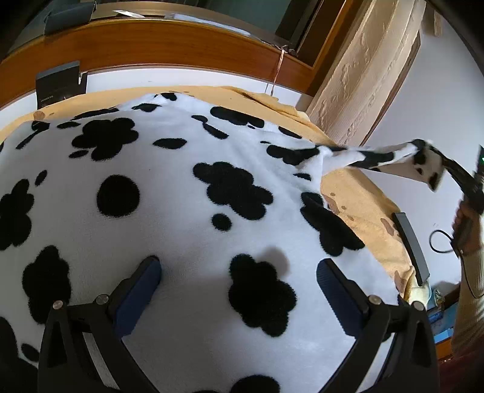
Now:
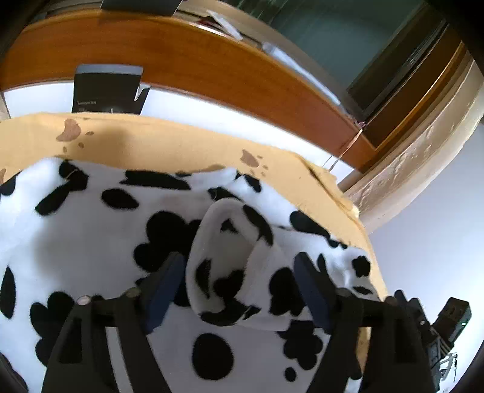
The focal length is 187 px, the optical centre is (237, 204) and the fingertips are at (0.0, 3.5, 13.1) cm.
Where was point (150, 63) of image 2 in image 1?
[84, 56]
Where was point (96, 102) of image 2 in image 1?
[53, 95]
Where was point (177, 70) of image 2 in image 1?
[104, 54]
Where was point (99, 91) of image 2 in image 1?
[53, 86]
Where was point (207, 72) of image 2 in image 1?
[125, 46]
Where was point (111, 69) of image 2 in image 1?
[58, 69]
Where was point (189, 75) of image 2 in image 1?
[113, 53]
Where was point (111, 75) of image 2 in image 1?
[59, 73]
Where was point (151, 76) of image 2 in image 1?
[87, 64]
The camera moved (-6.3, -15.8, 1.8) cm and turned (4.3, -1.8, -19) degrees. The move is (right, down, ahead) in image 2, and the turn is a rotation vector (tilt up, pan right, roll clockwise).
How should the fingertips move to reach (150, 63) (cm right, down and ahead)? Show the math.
In image 1: (84, 56)
Lens distortion: too large to triangulate
Depth by eye ≈ 18.4 cm
Right of the camera ≈ -12.2 cm
Down from the camera ≈ -19.8 cm
From the fingertips = (right, down, depth) - fingertips = (-12.2, -19.8, 18.4) - (0.0, 3.5, 13.1) = (-12.2, -23.3, 5.3) cm
If I closed now, would that point be between the fingertips? no
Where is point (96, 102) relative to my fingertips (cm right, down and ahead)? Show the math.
In image 1: (53, 95)
Lens distortion: too large to triangulate
Depth by eye ≈ 17.2 cm
Right of the camera ≈ -19.5 cm
Down from the camera ≈ -14.2 cm
From the fingertips = (right, down, depth) - fingertips = (-19.5, -14.2, 17.2) - (0.0, 3.5, 13.1) = (-19.5, -17.7, 4.1) cm
If I closed now, would that point be between the fingertips? no
